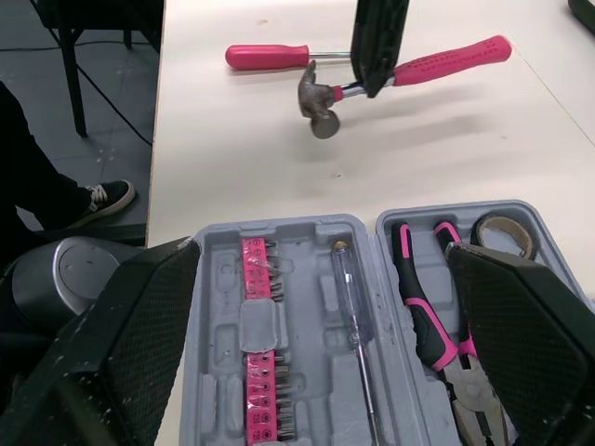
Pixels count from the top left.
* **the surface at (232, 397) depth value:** 19.3 cm
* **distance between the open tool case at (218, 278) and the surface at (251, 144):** 13.0 cm
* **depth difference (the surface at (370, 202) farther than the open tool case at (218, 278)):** 4.1 cm
